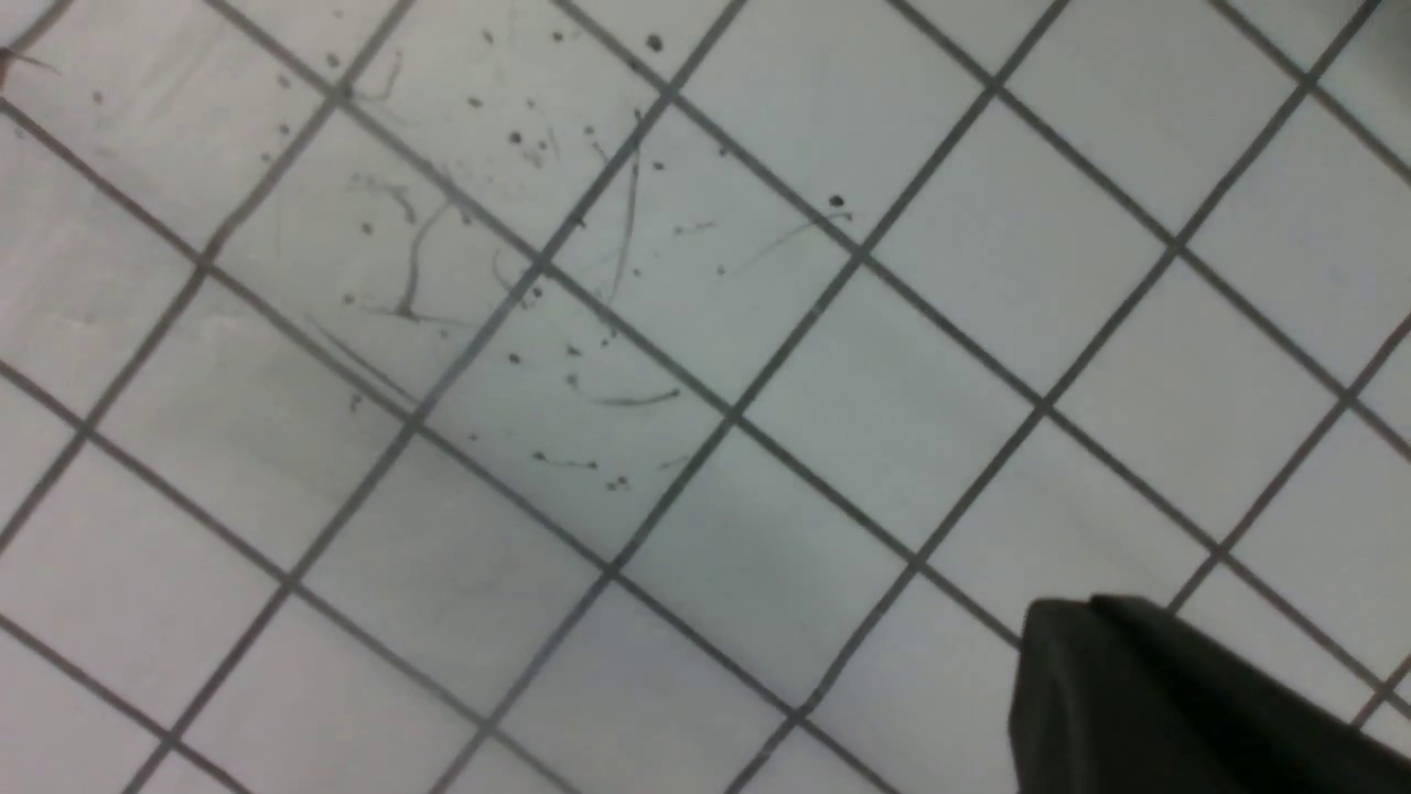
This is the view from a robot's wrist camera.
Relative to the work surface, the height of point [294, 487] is 0 mm.
